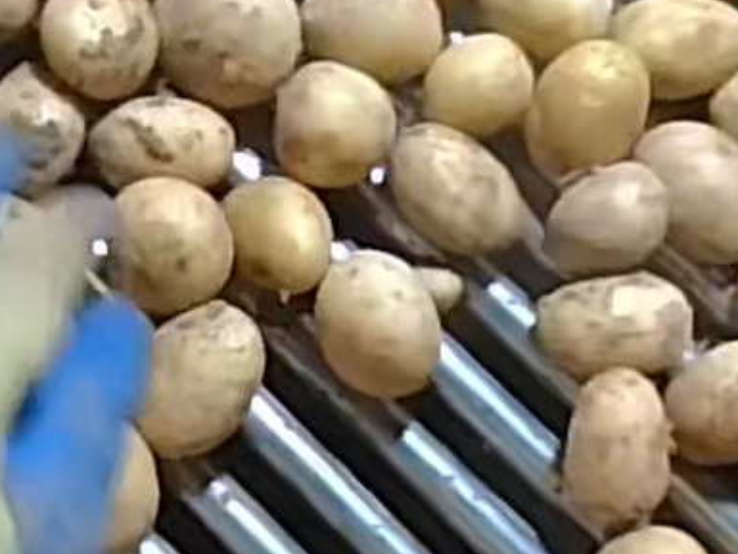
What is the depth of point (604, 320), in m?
0.467
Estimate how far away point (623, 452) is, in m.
0.453
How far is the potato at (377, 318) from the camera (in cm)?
47.7
